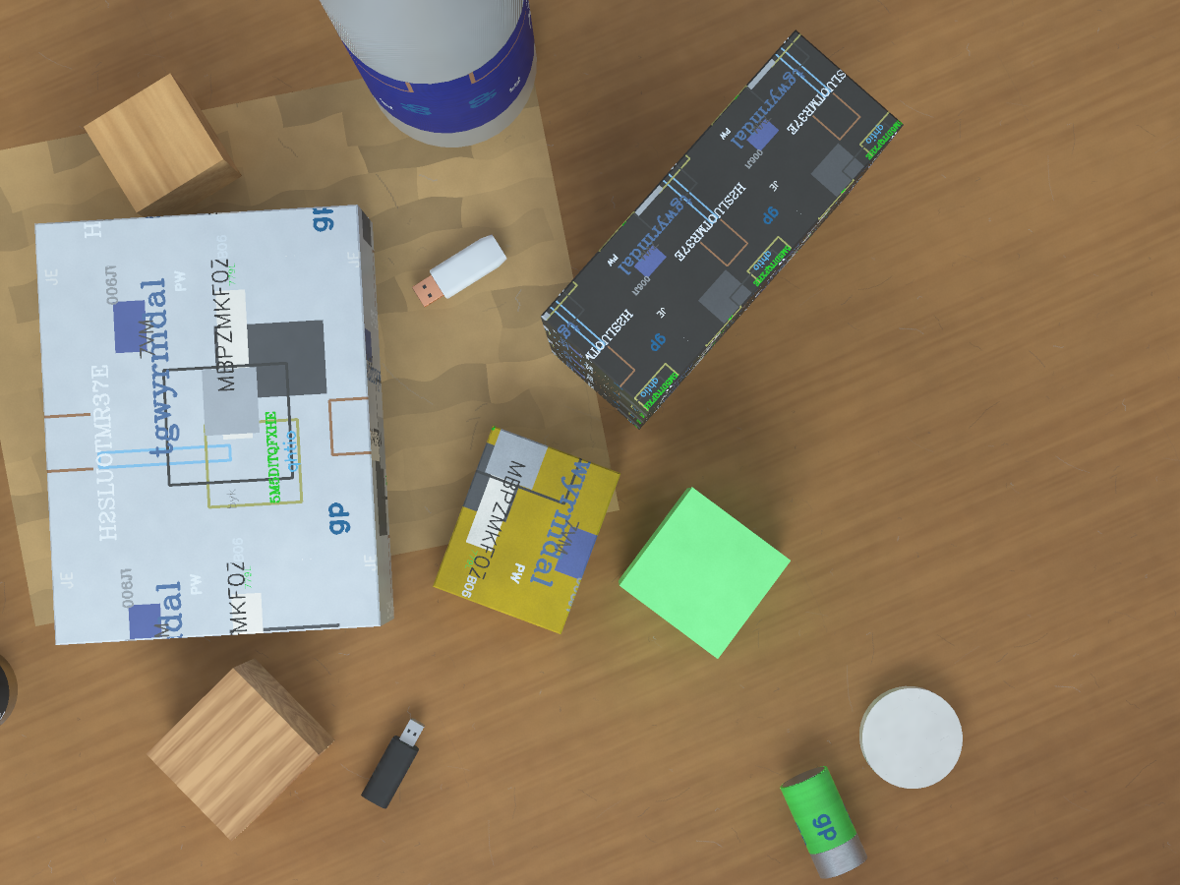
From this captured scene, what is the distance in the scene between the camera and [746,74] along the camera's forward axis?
3.344 ft

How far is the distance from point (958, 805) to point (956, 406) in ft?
0.670

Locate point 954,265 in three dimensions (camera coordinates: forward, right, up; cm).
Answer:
(101.6, 18.8, 9.1)

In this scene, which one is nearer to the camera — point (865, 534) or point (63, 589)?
point (63, 589)

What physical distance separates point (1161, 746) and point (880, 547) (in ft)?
0.576

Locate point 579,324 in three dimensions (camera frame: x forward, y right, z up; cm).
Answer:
(81.4, -0.4, 4.9)

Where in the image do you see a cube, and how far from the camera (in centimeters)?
(240,747), 95.1 centimeters

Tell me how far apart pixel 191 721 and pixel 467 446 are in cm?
19.5

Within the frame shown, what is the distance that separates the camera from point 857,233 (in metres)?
1.016

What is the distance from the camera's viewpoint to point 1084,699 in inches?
39.71

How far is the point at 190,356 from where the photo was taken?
3.124 feet

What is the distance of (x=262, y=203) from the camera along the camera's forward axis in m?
1.018

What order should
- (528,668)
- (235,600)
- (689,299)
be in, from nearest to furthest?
(689,299) < (235,600) < (528,668)

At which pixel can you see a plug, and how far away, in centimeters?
(393, 766), 99.6 centimeters

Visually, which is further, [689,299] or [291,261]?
[291,261]

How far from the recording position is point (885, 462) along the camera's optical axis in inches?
39.87

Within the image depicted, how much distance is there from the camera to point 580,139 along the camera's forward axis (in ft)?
3.342

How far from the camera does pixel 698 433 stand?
1.014m

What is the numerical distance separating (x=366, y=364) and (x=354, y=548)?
0.292 feet
